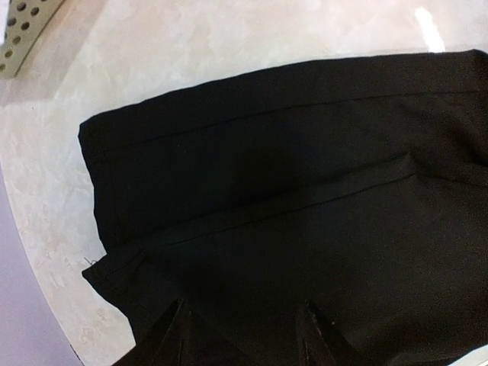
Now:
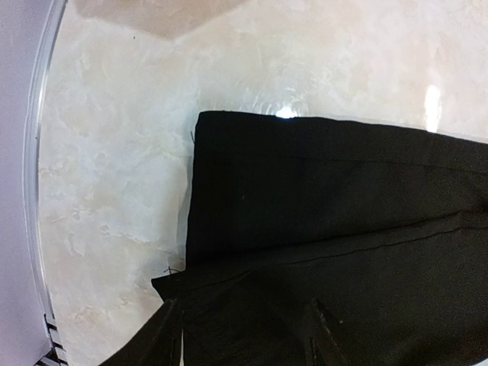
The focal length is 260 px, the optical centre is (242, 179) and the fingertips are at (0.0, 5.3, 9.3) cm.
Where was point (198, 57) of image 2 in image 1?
[70, 103]
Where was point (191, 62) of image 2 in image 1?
[67, 109]
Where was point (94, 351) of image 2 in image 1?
[106, 365]
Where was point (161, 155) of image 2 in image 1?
[74, 191]
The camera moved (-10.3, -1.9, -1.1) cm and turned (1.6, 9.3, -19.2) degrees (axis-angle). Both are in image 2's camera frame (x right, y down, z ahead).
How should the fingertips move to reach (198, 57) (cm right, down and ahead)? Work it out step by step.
Match in image 1: (70, 103)
Lens distortion: too large to triangulate
Depth by eye ≈ 15.8 cm
Right of the camera ≈ -2.9 cm
Down from the camera ≈ -8.1 cm
From the fingertips = (right, down, depth) - fingertips = (-2.9, -8.1, 15.8) - (0.0, 5.3, 9.3) = (-2.9, -13.4, 6.5) cm
Would closing now pinch that exact spot? no
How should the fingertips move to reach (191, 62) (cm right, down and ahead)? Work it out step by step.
Match in image 1: (67, 109)
Lens distortion: too large to triangulate
Depth by eye ≈ 15.8 cm
Right of the camera ≈ -3.3 cm
Down from the camera ≈ -7.7 cm
From the fingertips = (right, down, depth) - fingertips = (-3.3, -7.7, 15.8) - (0.0, 5.3, 9.3) = (-3.3, -13.0, 6.5) cm
Would closing now pinch that exact spot? no
